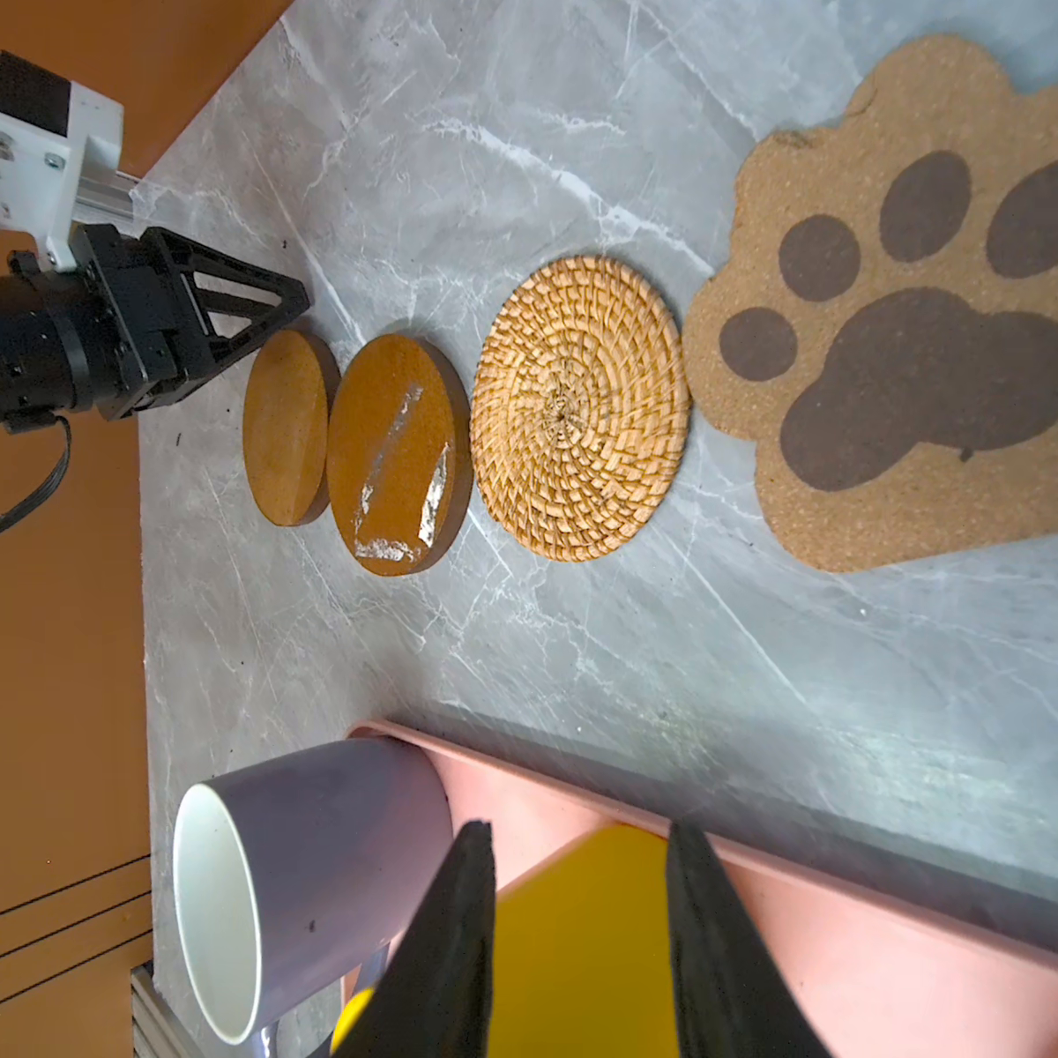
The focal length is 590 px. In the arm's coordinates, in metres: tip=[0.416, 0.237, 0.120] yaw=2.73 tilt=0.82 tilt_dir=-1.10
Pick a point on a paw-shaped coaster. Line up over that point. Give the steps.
Paw-shaped coaster: at (930, 368)
Where the gripper would land: (808, 698)
Offset right in the image ~ 0.034 m
Offset up in the image ~ 0.085 m
Image right, in the arm's axes = (cos(yaw), sin(yaw)) = (cos(2.73), sin(2.73)) = (-0.916, 0.400)
Image up, in the arm's axes = (-sin(yaw), cos(yaw)) = (-0.400, -0.916)
Move = offset right * image right + offset up * image up = 0.034 * (-0.916, 0.400) + 0.085 * (-0.400, -0.916) = (-0.065, -0.064) m
New position = tip + move = (0.416, 0.237) + (-0.065, -0.064) = (0.351, 0.173) m
Distance to move = sqrt((-0.065)**2 + (-0.064)**2) = 0.091 m
Lined up to begin with (within 0.02 m)? 0.091 >= 0.02, so no
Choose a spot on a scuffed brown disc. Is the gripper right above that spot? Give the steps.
Scuffed brown disc: at (401, 479)
Where the gripper would land: (808, 698)
Offset right in the image ~ -0.184 m
Offset up in the image ~ 0.068 m
Image right, in the arm's axes = (cos(yaw), sin(yaw)) = (cos(2.73), sin(2.73)) = (-0.916, 0.400)
Image up, in the arm's axes = (-sin(yaw), cos(yaw)) = (-0.400, -0.916)
Move = offset right * image right + offset up * image up = -0.184 * (-0.916, 0.400) + 0.068 * (-0.400, -0.916) = (0.141, -0.136) m
New position = tip + move = (0.416, 0.237) + (0.141, -0.136) = (0.557, 0.101) m
Distance to move = sqrt(0.141**2 + (-0.136)**2) = 0.196 m
Lined up (within 0.02 m)? 0.196 >= 0.02, so no
